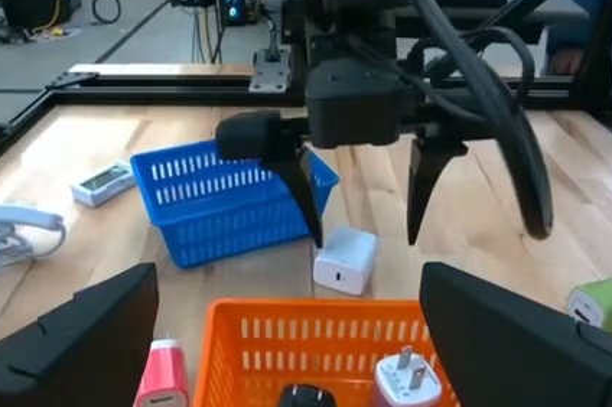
Prompt: How much further along its pointing direction must the tool tip go to reach the level of the white adapter seen at x=342, y=266? (Unit: centimetres) Just the number.
Response: 20.6

Prompt: how far left-right is the white adapter seen at x=342, y=266 relative to the hand
(Unit: centimetres) Just the number. Positive means left.
Response: -5.7

Prompt: remaining gripper advance to the orange slotted plastic basket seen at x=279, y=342? (Unit: centimetres) Just the number.
Response: 12.9

